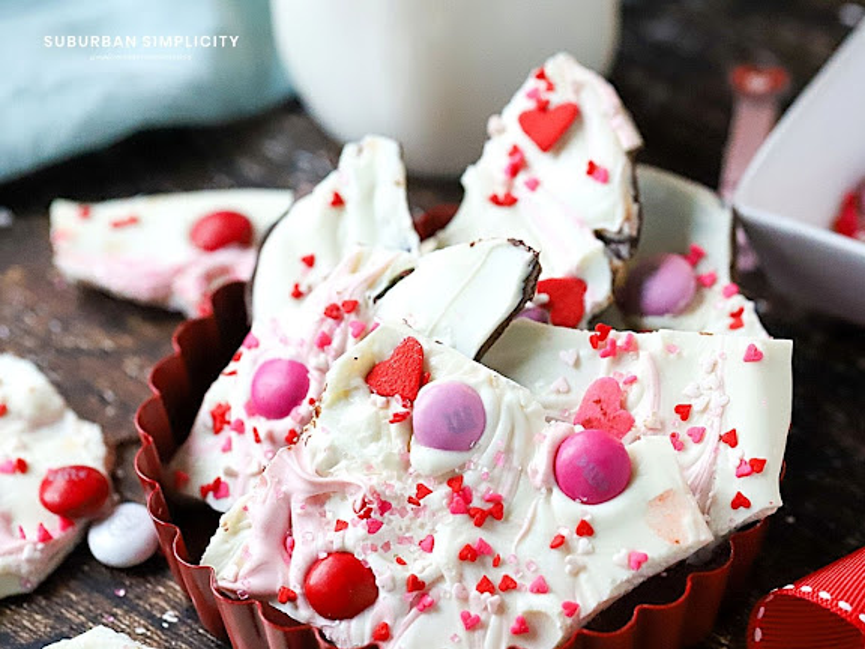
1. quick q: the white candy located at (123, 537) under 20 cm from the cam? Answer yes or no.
No.
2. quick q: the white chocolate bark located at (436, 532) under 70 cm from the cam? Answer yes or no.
Yes.
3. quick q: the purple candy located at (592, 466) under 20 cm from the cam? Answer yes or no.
No.
